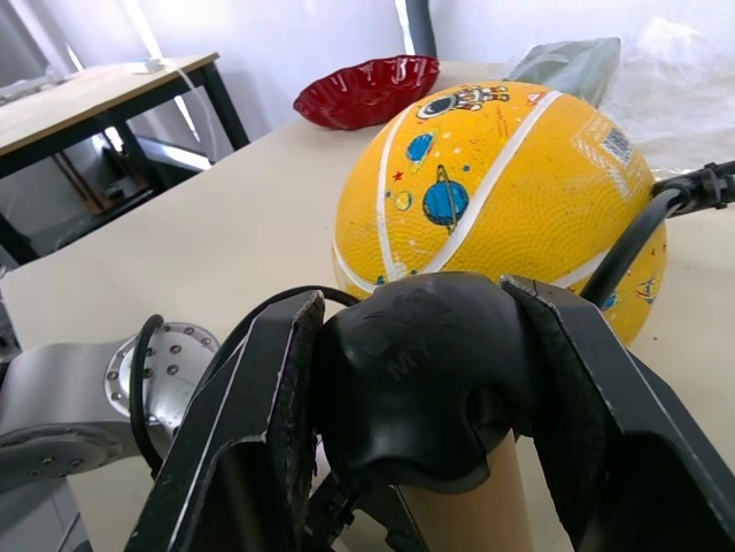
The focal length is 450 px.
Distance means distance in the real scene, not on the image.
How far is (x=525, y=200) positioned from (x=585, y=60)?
421mm

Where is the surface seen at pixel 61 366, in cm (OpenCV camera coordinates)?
(-15.9, 4.8, 23.2)

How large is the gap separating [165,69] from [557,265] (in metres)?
1.53

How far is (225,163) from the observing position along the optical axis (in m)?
0.76

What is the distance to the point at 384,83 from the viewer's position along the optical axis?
81.1 cm

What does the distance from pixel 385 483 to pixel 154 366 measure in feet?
0.65

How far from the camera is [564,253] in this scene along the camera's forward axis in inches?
7.61

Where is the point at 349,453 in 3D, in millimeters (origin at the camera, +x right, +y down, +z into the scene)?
(-3, 27, 68)

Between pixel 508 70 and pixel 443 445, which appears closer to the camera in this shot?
pixel 443 445

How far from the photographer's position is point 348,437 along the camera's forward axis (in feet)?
0.23

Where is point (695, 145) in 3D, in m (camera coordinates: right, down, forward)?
(0.287, -0.112, 0.387)

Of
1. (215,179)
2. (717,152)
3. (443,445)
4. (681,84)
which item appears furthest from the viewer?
(215,179)

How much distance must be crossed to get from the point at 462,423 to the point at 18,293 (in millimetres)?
702

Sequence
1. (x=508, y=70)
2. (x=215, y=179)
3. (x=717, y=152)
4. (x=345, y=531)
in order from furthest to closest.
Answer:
(x=215, y=179)
(x=508, y=70)
(x=717, y=152)
(x=345, y=531)

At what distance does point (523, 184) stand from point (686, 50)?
482 millimetres

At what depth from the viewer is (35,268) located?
0.64m

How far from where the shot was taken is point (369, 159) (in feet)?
0.79

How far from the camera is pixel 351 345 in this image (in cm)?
7.5

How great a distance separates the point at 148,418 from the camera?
0.708ft

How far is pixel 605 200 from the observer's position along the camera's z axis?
0.640 ft

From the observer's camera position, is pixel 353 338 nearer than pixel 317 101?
Yes

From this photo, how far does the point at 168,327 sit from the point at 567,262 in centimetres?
20.9
